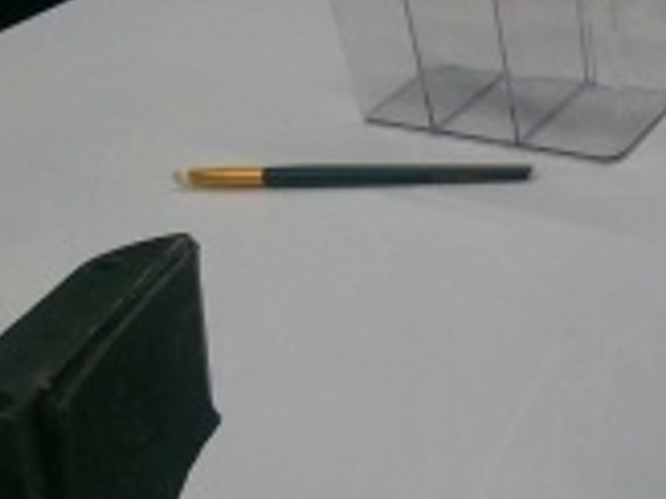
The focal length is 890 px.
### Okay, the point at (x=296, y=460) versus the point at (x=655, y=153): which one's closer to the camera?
the point at (x=296, y=460)

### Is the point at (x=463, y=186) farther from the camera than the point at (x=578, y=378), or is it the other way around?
the point at (x=463, y=186)

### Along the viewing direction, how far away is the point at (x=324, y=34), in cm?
roughly 50.5 cm

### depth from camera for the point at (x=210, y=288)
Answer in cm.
roughly 31.8 cm

